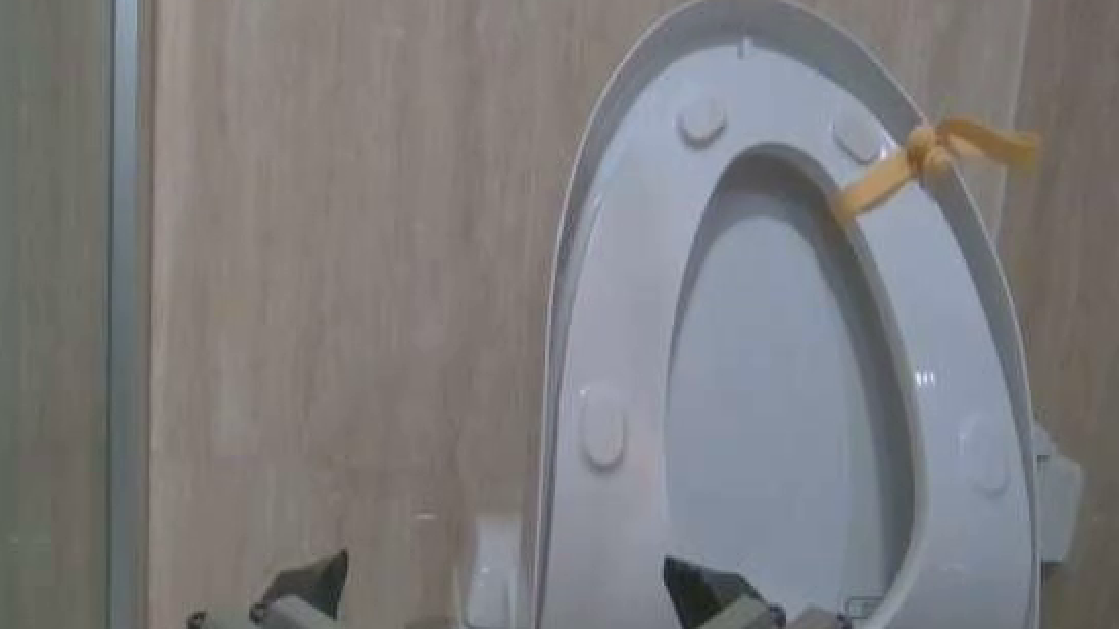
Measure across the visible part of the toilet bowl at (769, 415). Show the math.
Physical span ≈ 35.9 cm
Endpoints: (546, 387), (1030, 448)
Span in pixels = √((1030 − 546)² + (448 − 387)²) = 488 px
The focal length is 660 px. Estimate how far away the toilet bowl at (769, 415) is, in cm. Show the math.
Depth = focal length × physical span / span in pixels = 660 × 35.9 / 488 = 48.6 cm
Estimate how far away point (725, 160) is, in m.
0.494
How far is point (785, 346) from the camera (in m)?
0.523
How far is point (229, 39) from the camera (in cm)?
73.8
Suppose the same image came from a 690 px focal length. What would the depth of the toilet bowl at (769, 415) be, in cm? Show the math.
Depth = focal length × physical span / span in pixels = 690 × 35.9 / 488 = 50.8 cm
